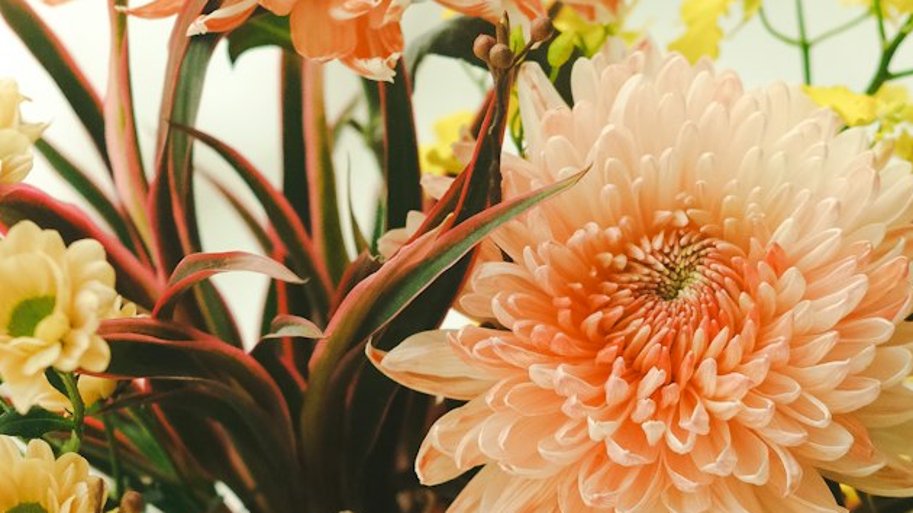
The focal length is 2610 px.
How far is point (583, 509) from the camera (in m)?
0.564
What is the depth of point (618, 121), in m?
0.579
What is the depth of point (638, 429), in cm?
55.8
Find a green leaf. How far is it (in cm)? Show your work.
Location: (389, 306)
Edges: (300, 434), (573, 173)
Size in pixels = sqrt((573 - 300)^2 + (434 - 173)^2) = 378 px
Physical size ≈ 8.6 cm
Depth = focal length * physical size / size in pixels = 2610 * 8.6 / 378 = 59.4 cm
